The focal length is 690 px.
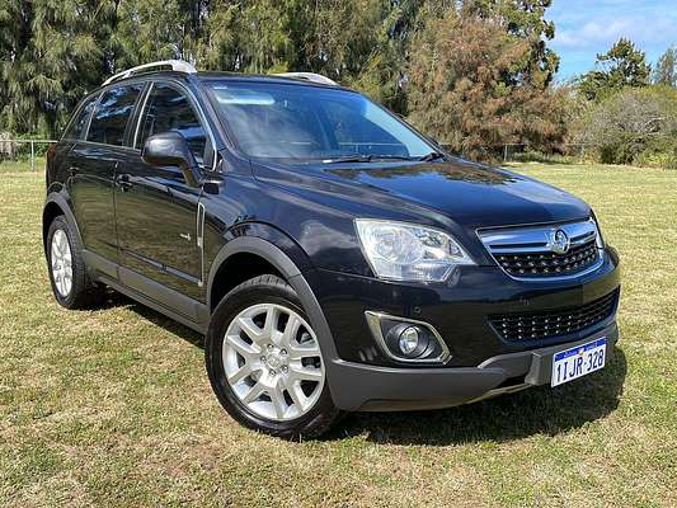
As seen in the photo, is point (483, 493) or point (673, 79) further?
point (673, 79)

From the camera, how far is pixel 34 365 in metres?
4.14

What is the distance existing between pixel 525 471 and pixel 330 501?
0.88 m

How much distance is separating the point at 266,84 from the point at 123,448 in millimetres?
2289

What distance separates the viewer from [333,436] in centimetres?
325

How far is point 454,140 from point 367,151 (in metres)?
28.5

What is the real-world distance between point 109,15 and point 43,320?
1002 inches

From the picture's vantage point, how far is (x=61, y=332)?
15.6 ft

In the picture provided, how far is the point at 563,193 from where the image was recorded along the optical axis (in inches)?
143

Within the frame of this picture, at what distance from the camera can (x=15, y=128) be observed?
83.7 ft

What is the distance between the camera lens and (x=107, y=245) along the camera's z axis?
4.59m

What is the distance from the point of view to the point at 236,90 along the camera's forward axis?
4.03 metres

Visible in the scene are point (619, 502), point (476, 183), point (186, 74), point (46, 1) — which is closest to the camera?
point (619, 502)

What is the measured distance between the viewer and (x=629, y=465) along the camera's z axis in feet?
10.1

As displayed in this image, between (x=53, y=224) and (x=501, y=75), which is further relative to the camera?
(x=501, y=75)

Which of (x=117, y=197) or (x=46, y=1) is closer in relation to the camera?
(x=117, y=197)

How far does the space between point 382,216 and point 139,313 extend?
9.79 feet

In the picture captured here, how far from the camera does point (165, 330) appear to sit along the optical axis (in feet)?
15.8

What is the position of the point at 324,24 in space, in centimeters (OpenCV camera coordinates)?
(-63, -1026, 3068)

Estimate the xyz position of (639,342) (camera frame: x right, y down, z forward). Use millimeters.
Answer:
(2102, 617, 4799)

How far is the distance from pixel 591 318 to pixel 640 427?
69 centimetres

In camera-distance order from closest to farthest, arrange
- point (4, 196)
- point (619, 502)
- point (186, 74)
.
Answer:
point (619, 502)
point (186, 74)
point (4, 196)

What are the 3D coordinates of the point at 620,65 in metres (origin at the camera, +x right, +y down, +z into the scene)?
(28.88, -19.32, 70.39)
